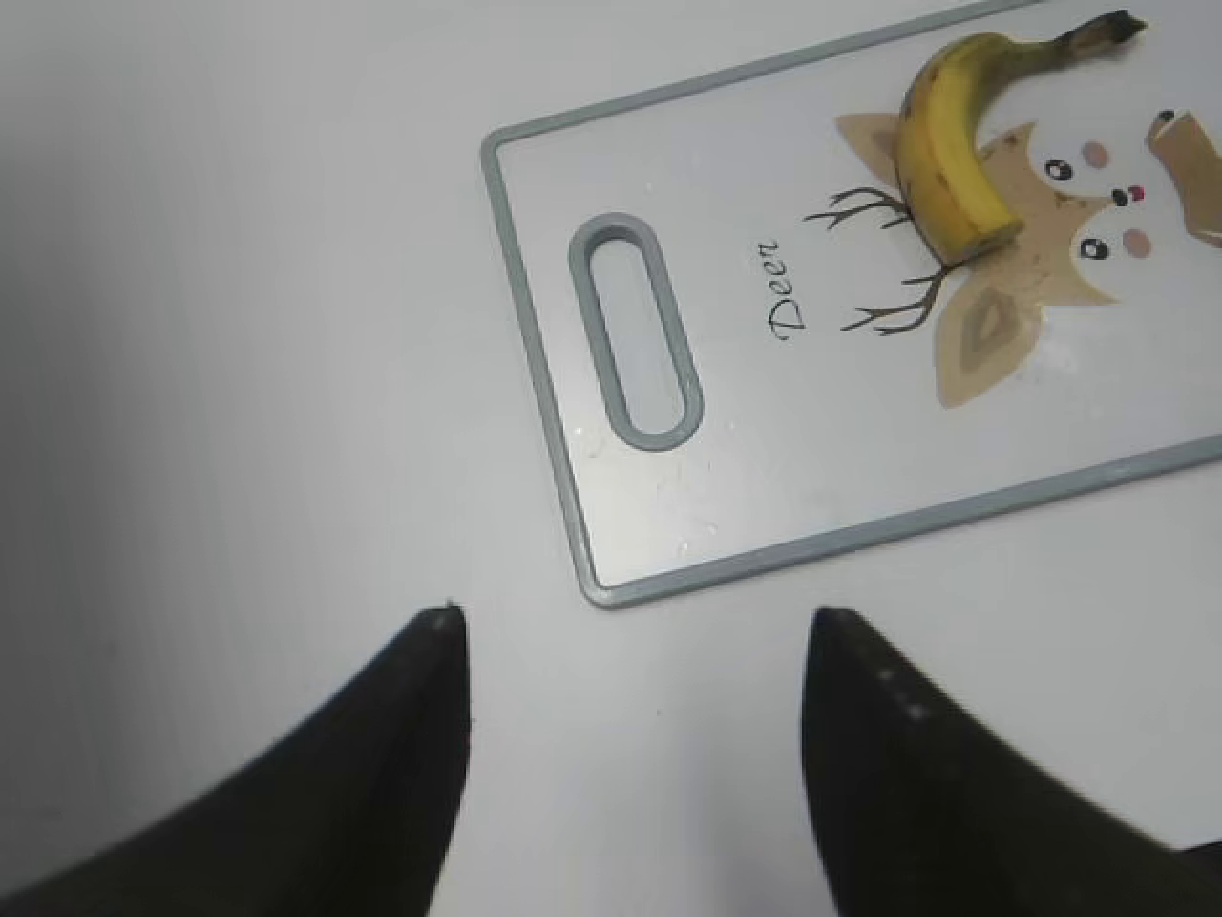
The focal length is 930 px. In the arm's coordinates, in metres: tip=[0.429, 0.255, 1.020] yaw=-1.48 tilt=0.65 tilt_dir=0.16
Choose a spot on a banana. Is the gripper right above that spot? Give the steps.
Banana: pixel (965, 220)
Going straight down, the gripper lands at: (651, 703)
Offset right in the picture ~ 0.122 m
Offset up in the picture ~ 0.184 m
Picture right, in the arm's axes = (cos(yaw), sin(yaw)) = (cos(-1.48), sin(-1.48)) = (0.091, -0.996)
Picture up, in the arm's axes = (-sin(yaw), cos(yaw)) = (0.996, 0.091)
Move = offset right * picture right + offset up * picture up = 0.122 * (0.091, -0.996) + 0.184 * (0.996, 0.091) = (0.194, -0.105) m
Goal = tip + move = (0.429, 0.255) + (0.194, -0.105) = (0.623, 0.150) m
Distance to move = sqrt(0.194**2 + (-0.105)**2) = 0.221 m
Lined up (within 0.02 m)? 0.221 >= 0.02, so no
